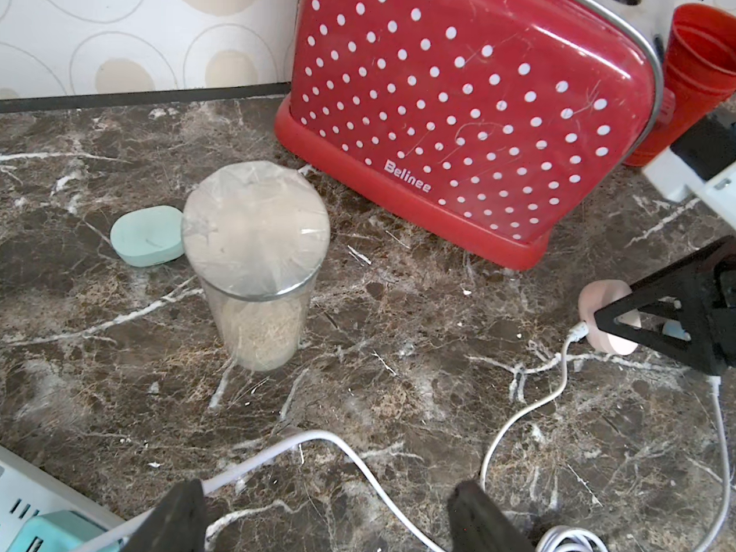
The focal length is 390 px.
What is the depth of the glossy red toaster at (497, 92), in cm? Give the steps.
Real size ~ 24.4 cm
Opposite edges: (293, 68), (655, 111)
Size in pixels = sqrt((655 - 293)**2 + (111 - 68)**2) = 365 px
Distance from the camera = focal length * real size / size in pixels = 390 * 24.4 / 365 = 26.1 cm
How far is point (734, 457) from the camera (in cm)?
33.0
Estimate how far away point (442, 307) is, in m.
0.350
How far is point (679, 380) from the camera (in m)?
0.352
